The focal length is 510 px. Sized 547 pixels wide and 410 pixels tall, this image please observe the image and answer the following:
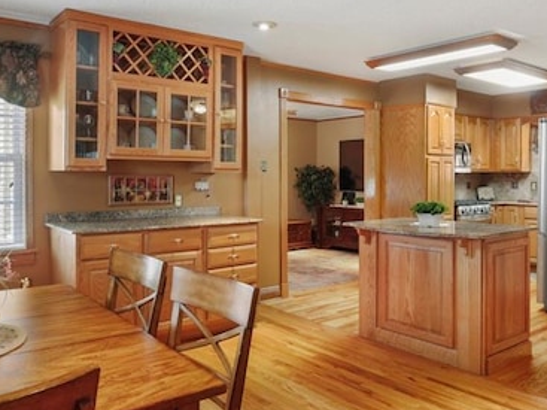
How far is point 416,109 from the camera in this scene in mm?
6180

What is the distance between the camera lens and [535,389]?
3254 millimetres

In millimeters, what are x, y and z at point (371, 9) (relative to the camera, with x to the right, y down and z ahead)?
(703, -1416, 3720)

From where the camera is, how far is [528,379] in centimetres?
341

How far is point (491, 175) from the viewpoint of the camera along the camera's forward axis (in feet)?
26.6

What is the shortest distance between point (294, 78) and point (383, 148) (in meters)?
1.62

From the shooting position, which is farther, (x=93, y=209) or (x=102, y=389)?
(x=93, y=209)

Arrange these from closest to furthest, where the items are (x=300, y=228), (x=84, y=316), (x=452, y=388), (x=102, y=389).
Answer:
(x=102, y=389) → (x=84, y=316) → (x=452, y=388) → (x=300, y=228)

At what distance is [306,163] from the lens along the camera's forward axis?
382 inches

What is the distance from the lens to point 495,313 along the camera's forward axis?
3.57m

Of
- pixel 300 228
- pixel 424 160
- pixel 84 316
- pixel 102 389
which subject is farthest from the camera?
pixel 300 228

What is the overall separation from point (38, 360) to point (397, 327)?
298 cm

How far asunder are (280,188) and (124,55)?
2.20m

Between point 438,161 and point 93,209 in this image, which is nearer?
point 93,209

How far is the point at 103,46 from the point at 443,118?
13.9 ft

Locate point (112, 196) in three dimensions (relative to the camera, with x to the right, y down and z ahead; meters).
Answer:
(-1.36, -0.08, 4.19)

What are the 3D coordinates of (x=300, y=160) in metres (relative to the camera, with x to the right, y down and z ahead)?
(0.48, -0.84, 9.60)

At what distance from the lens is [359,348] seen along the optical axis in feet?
12.7

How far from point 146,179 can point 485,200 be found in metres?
5.23

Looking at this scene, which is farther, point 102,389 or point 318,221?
point 318,221

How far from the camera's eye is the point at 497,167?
7.68 m

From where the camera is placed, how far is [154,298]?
1.92 meters

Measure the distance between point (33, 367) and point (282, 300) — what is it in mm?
4019
